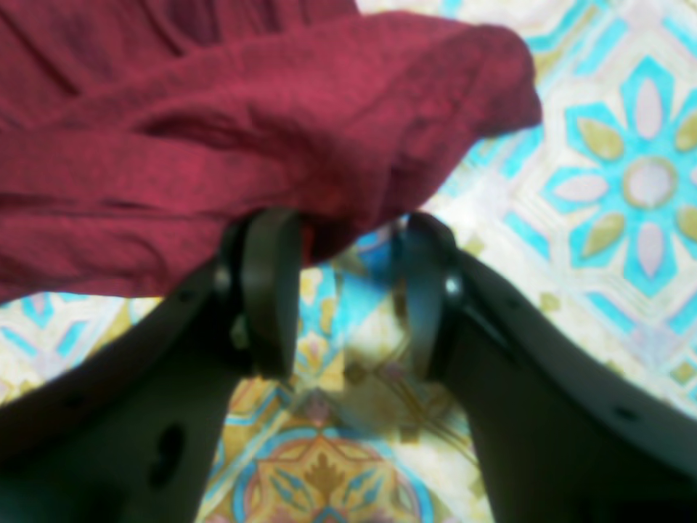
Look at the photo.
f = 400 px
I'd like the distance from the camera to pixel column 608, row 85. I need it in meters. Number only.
0.134
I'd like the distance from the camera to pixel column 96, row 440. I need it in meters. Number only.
0.052
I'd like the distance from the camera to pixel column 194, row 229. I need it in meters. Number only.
0.135
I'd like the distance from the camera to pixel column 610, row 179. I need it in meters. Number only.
0.137
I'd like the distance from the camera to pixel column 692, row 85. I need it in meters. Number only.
0.130
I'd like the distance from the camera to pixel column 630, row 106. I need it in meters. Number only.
0.133
